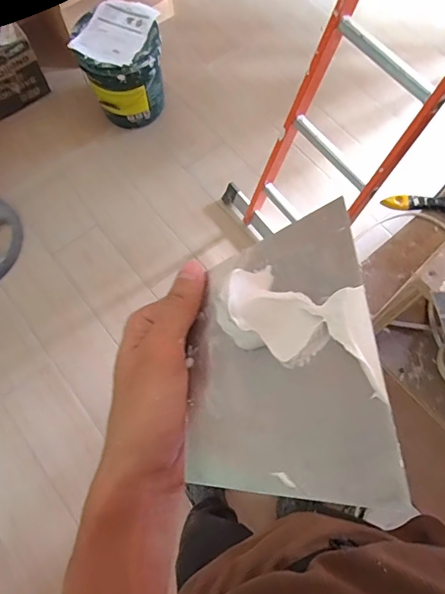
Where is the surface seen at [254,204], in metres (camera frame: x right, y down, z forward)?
(0.108, -0.312, 1.466)

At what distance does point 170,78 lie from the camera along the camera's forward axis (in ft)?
6.087

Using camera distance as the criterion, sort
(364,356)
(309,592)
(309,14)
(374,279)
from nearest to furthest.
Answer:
(364,356) → (309,592) → (374,279) → (309,14)

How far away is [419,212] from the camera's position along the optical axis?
0.736m

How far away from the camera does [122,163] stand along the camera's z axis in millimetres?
1673

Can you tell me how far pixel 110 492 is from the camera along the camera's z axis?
0.226 meters

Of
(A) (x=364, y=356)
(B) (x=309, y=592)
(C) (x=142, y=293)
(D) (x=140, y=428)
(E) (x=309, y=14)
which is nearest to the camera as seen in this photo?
(A) (x=364, y=356)

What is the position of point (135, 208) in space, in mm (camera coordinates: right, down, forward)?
(-321, -329, 1608)

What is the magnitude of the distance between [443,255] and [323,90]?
157.5 cm

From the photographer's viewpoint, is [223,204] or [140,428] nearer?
[140,428]

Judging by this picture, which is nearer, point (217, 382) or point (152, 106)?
point (217, 382)

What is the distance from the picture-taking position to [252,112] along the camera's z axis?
5.563 feet

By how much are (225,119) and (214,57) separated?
0.313 metres

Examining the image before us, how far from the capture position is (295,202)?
164.9 cm

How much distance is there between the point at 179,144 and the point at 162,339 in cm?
162.8

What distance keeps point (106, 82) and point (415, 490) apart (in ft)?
4.925

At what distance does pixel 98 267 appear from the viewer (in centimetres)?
148.6

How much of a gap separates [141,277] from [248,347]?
130.2 cm

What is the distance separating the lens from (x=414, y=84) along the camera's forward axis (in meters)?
0.930

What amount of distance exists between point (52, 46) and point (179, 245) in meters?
0.959

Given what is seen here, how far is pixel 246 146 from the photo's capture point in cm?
172.1

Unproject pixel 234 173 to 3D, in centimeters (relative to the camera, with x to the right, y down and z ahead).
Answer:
(4.8, -48.8, 172.4)

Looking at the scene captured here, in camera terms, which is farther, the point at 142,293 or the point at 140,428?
the point at 142,293
